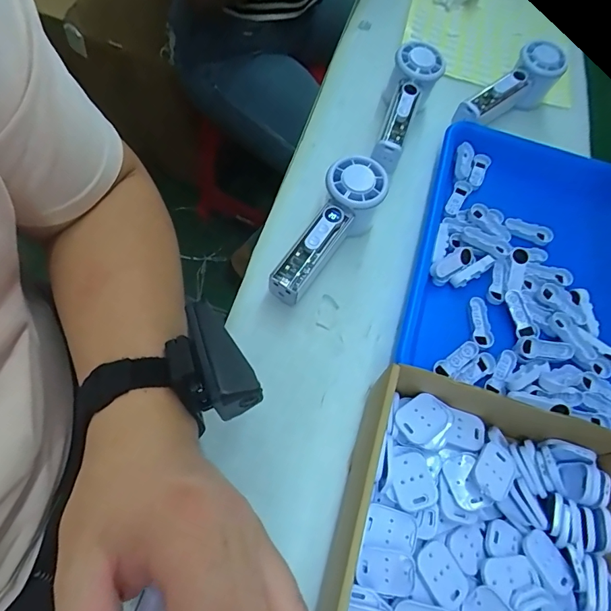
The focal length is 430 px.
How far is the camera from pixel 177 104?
121.8 centimetres

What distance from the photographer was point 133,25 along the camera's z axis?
3.829 ft

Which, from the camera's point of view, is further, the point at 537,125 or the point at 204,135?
the point at 204,135

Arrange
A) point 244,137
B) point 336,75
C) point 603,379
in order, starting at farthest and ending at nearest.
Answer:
point 244,137, point 336,75, point 603,379

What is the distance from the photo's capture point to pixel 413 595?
0.29 meters

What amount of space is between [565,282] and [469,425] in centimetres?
19.9

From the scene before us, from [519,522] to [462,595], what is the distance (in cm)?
7.0

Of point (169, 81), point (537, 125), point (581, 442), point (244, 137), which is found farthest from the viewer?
point (169, 81)

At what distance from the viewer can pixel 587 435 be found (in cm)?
32.2

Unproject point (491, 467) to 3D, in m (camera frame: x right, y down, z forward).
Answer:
(0.137, 0.119, 0.319)

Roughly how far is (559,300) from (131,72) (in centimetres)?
131.1

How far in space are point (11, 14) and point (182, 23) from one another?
74.4cm

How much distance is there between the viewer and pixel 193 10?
79.1 centimetres

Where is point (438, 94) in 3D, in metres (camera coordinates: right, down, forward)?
(0.157, -0.249, 0.510)

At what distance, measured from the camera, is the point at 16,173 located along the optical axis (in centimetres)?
23.7

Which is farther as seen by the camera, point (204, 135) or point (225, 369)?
point (204, 135)

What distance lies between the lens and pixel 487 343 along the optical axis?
39.5 cm

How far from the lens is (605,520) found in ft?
1.00

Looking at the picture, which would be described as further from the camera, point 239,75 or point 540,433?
point 239,75

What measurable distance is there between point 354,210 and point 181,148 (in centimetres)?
105.4

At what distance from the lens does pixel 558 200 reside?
19.46 inches

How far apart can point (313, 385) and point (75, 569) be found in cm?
22.5

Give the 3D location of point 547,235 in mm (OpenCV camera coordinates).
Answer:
(254, -74, 454)
